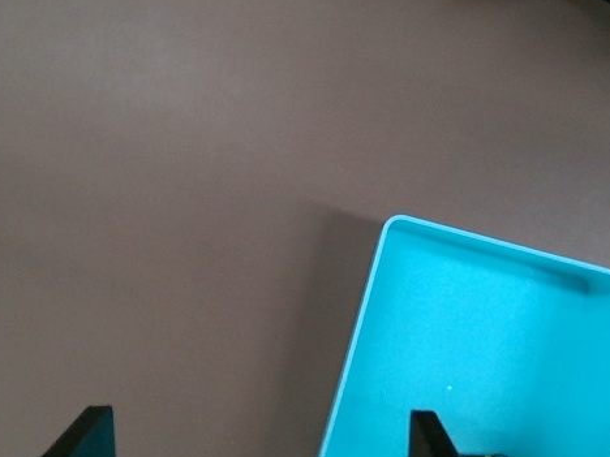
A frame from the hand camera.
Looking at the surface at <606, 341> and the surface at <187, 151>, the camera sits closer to the surface at <606, 341>.
